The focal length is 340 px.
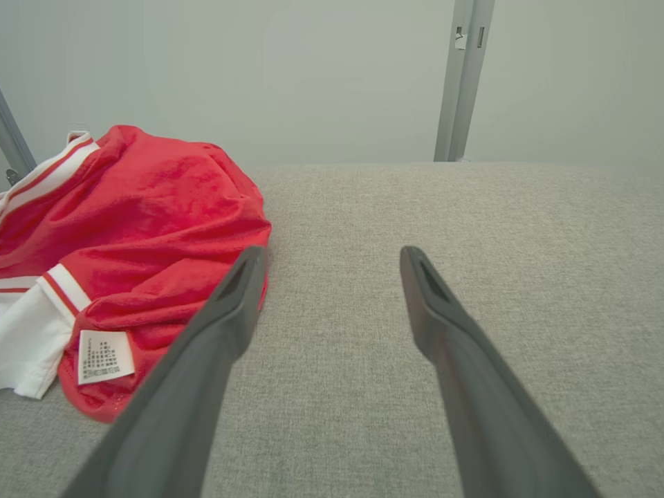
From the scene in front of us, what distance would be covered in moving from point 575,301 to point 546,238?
7.1 centimetres

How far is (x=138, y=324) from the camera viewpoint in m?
0.187

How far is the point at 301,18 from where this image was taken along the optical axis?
1.810 feet

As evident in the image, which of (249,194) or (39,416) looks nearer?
(39,416)

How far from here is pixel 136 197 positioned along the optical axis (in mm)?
219

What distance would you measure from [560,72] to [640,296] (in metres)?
0.548

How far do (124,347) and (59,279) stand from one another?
0.063 metres

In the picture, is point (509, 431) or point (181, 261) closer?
point (509, 431)

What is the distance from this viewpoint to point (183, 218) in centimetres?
23.3

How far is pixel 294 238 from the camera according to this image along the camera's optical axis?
29.5cm

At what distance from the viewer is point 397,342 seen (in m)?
0.211

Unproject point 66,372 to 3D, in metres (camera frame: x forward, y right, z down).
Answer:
(0.193, -0.158, 0.074)

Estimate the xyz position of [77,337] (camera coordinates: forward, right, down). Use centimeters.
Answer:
(18.4, -14.4, 5.0)

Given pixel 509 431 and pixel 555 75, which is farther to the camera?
pixel 555 75

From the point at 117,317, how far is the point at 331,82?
57.3 cm

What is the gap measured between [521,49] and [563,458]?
712 mm

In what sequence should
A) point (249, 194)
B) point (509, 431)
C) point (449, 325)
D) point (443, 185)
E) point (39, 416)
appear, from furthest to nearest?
point (443, 185), point (249, 194), point (39, 416), point (449, 325), point (509, 431)

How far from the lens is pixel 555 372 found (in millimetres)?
192

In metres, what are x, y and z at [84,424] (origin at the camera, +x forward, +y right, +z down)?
(0.180, -0.137, 0.097)

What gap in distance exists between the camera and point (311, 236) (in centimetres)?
29.6

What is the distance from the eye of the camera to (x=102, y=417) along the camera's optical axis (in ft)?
0.581

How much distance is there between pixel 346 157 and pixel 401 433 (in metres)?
0.619

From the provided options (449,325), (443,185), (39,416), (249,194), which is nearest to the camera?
(449,325)
